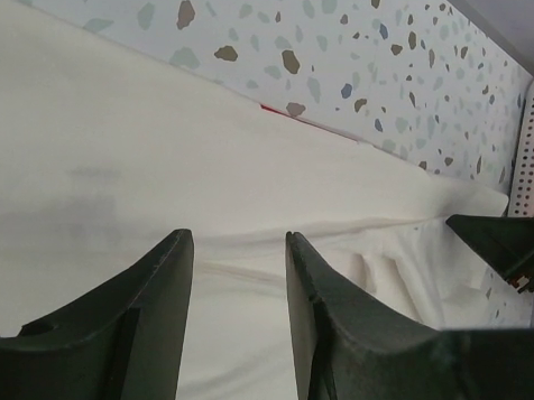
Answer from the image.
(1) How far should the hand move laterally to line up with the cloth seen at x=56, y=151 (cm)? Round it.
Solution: Left: 11cm
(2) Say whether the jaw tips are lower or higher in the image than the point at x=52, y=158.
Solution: Lower
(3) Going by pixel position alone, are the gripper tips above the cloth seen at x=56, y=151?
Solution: No
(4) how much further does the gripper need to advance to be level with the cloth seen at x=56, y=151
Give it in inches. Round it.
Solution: About 4in
